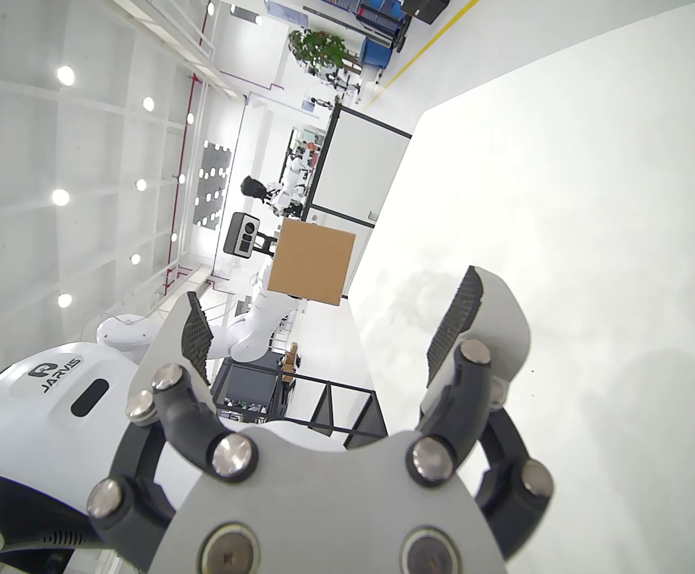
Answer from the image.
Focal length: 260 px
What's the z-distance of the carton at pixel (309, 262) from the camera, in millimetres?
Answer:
278 millimetres
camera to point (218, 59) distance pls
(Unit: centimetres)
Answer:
501.2 centimetres
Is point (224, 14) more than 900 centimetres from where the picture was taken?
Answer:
no
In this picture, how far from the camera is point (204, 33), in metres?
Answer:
4.621 metres
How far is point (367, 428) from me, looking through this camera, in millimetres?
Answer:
1893 millimetres
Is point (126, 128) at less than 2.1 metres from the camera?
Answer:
no
